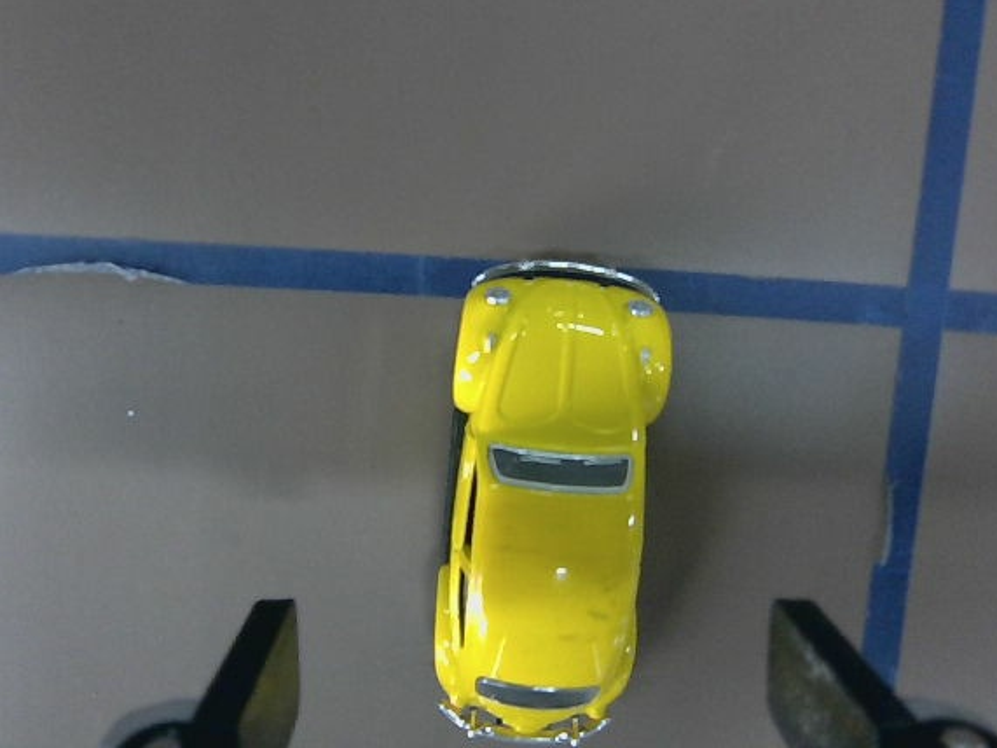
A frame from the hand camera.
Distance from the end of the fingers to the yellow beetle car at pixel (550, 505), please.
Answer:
2.3 cm
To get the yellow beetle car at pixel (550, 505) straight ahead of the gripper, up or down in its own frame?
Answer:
up
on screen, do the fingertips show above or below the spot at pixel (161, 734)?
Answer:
above
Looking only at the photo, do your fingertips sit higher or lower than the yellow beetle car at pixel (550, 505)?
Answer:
lower
